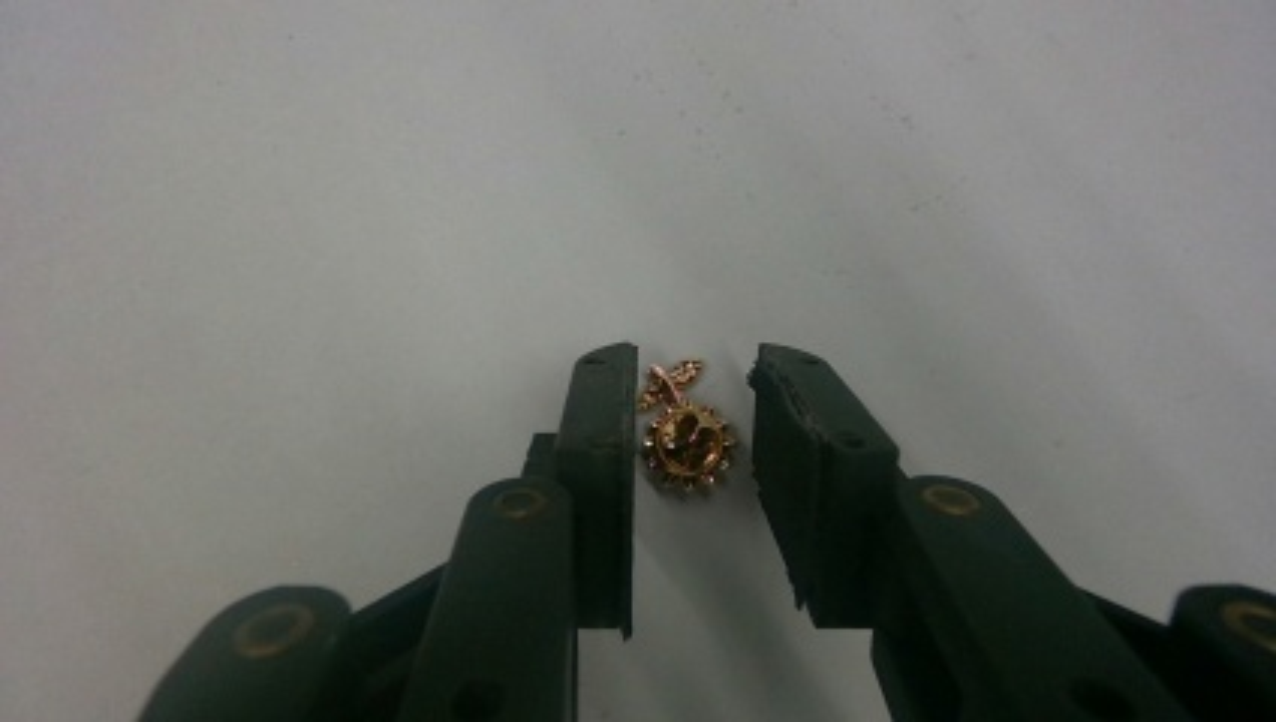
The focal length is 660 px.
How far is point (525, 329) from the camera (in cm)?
11.5
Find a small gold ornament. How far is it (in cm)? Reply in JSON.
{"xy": [687, 443], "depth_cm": 9.8}
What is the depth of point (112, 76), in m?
0.124
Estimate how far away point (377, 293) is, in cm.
11.6
